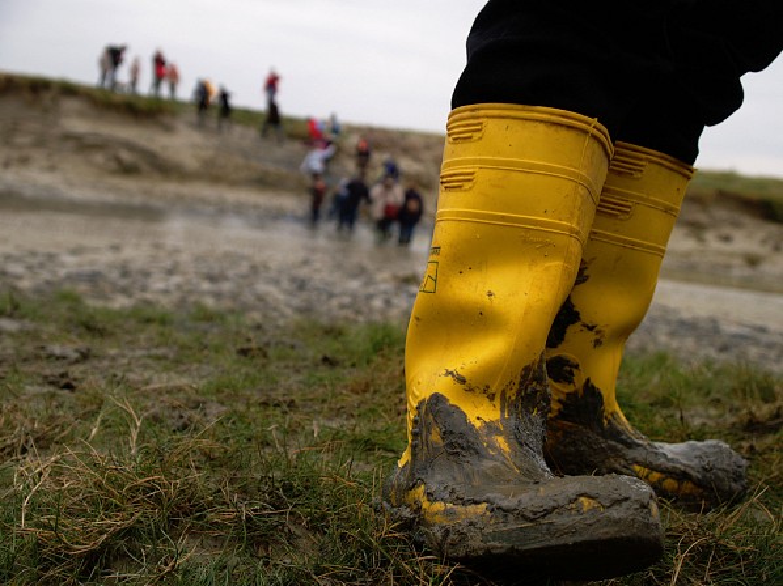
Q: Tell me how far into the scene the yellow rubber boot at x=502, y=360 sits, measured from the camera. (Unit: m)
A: Looks like 0.878 meters.
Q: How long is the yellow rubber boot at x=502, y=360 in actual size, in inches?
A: It measures roughly 15.0 inches.
